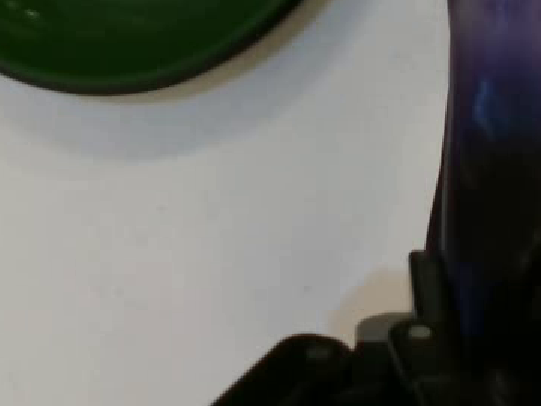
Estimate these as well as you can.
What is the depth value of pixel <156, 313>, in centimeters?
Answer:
37.2
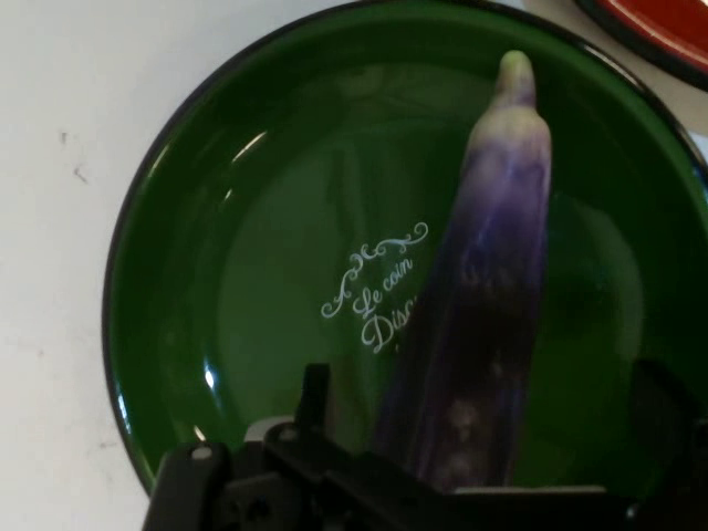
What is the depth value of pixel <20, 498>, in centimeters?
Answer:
31.4
